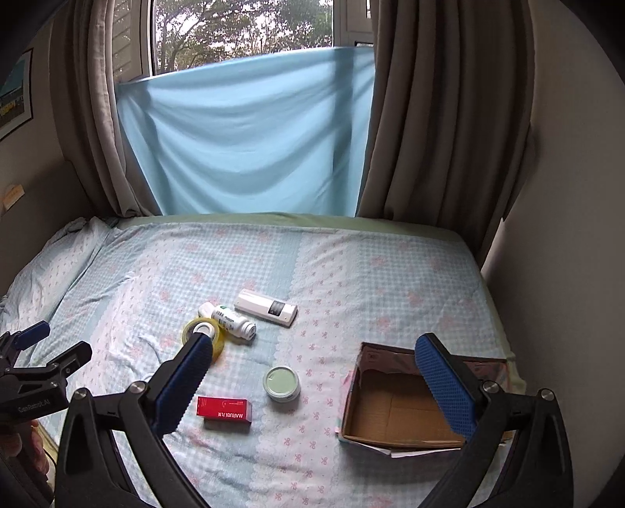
1. Give a pixel on the red box, and its distance along the optical axis in centimetres.
column 225, row 409, 37.1 cm
2. Is the camera more than 19 cm away from the green-lidded jar? True or false?
True.
3. Tell me how far it is between point column 199, row 172 and point column 386, row 140. In centimetres, please.
86.2 cm.
4. Which is the far one, point column 368, row 233 or point column 375, row 286?
Point column 368, row 233.
